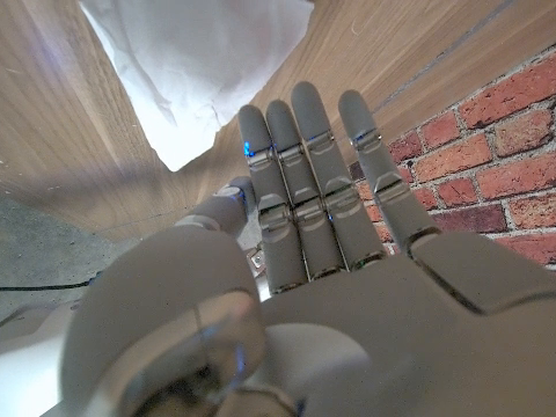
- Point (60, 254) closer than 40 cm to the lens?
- nope
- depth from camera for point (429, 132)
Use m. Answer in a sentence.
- The distance from the camera to point (429, 132) is 0.597 m.
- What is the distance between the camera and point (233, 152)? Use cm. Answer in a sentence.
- The z-distance from the camera to point (233, 152) is 37.7 cm.
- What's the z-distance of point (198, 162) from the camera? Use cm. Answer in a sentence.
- Along the camera's viewing axis, point (198, 162) is 37.3 cm out.
